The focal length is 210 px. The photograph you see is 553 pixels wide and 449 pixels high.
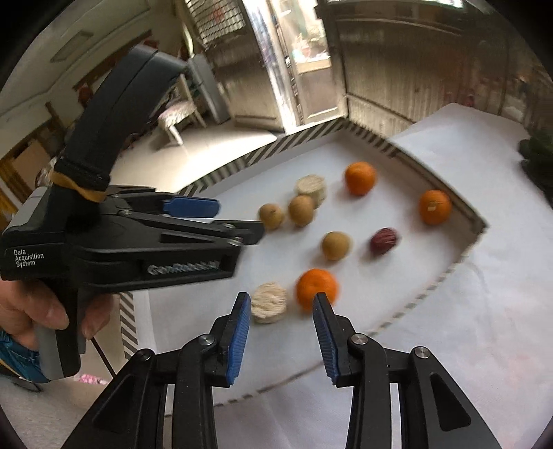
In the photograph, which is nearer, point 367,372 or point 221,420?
point 367,372

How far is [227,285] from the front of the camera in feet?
0.607

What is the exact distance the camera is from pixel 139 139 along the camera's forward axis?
11.151 ft

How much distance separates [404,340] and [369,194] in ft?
0.467

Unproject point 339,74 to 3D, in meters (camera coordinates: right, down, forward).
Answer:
(0.300, -0.833, 0.762)

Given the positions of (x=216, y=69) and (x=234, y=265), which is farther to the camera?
(x=216, y=69)

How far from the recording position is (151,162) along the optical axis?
2342mm

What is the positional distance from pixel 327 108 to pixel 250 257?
2.102 metres

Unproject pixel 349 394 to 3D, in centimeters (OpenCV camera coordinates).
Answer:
(5.0, 10.4, 11.6)

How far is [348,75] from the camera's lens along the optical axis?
72.6cm

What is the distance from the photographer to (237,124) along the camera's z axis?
213.9cm

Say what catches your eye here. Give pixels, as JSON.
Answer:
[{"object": "orange", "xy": [317, 288]}]

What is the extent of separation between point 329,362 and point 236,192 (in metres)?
0.219

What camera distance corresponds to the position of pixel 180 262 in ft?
0.276

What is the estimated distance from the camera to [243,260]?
19.5 cm

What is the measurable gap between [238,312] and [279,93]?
1878 millimetres

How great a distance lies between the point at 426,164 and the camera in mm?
207

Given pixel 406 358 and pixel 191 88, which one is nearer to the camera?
pixel 406 358
